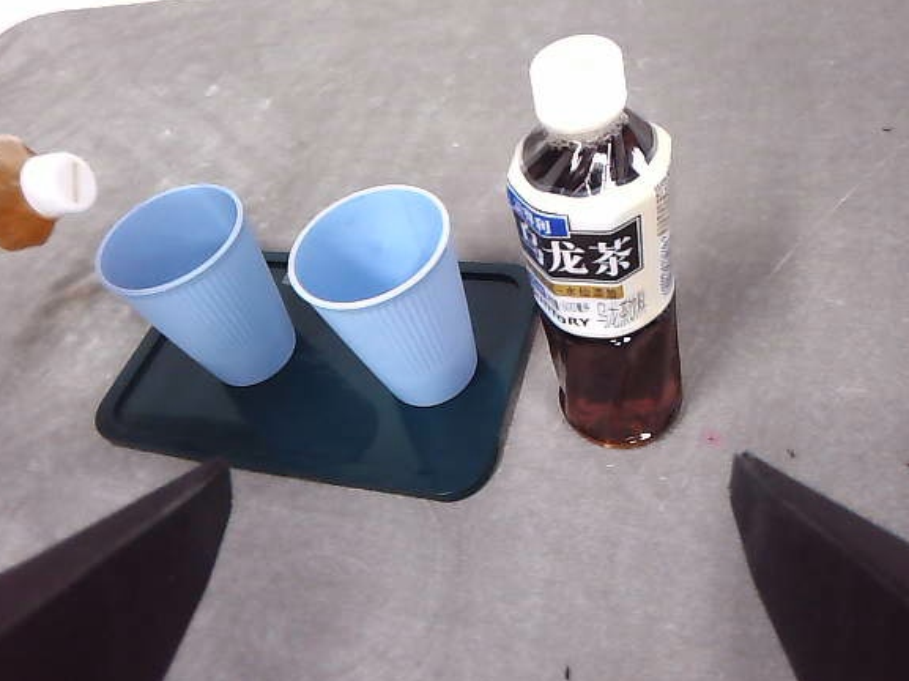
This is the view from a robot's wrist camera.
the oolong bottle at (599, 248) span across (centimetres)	5.5
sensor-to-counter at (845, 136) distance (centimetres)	46.9
